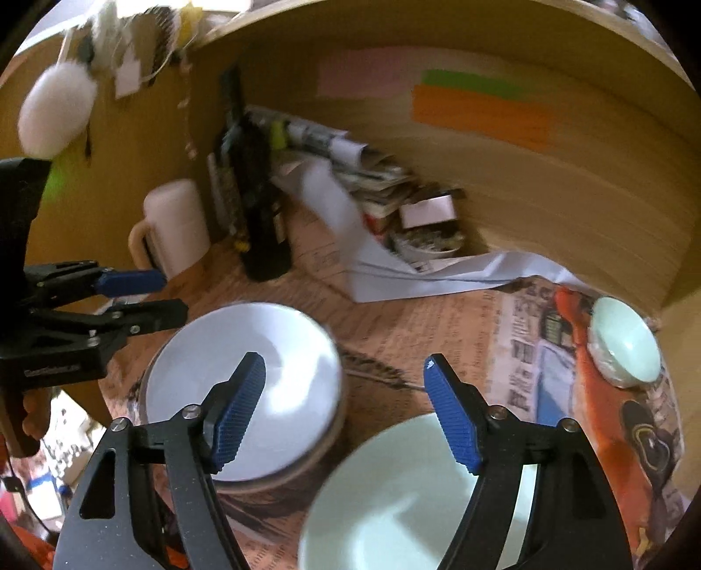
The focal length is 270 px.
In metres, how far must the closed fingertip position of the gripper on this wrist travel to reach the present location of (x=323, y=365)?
0.050

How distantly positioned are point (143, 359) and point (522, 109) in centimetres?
56.8

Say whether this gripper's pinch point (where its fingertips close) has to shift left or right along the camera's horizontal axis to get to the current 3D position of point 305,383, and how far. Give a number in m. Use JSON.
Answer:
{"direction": "left", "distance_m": 0.026}

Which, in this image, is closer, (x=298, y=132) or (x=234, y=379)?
(x=234, y=379)

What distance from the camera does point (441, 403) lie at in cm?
9.0

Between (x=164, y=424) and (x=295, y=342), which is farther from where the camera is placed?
(x=295, y=342)

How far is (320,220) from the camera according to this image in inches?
13.06

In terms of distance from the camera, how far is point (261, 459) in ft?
0.436

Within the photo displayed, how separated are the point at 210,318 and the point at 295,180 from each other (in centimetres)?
20.3

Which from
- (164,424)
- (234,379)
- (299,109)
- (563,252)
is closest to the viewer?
(164,424)

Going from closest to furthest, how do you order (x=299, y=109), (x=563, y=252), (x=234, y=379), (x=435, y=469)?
1. (x=234, y=379)
2. (x=435, y=469)
3. (x=563, y=252)
4. (x=299, y=109)

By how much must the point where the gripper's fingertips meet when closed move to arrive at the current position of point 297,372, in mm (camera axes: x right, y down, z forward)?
(-32, 22, 54)

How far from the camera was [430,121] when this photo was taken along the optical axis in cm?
33.1

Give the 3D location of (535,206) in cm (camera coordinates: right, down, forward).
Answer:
(28.3, -12.1, 30.6)

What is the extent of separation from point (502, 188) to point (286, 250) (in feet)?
1.072

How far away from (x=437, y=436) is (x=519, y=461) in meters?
0.129

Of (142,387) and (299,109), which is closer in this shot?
(142,387)

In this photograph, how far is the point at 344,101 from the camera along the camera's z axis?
0.379 metres

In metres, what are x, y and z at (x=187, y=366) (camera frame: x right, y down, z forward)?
(-0.126, 0.063, 0.189)

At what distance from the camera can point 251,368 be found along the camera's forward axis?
98mm

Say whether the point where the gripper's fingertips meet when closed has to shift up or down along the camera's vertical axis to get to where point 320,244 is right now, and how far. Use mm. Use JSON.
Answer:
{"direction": "up", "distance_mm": 94}

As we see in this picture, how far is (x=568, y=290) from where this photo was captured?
32.5 centimetres

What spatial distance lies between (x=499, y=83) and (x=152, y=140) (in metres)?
0.484

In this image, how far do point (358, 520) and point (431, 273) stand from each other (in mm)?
292

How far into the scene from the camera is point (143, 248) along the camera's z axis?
0.274 m

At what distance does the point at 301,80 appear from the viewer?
0.388m

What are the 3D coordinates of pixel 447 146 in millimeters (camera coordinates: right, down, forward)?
(157, -212, 339)
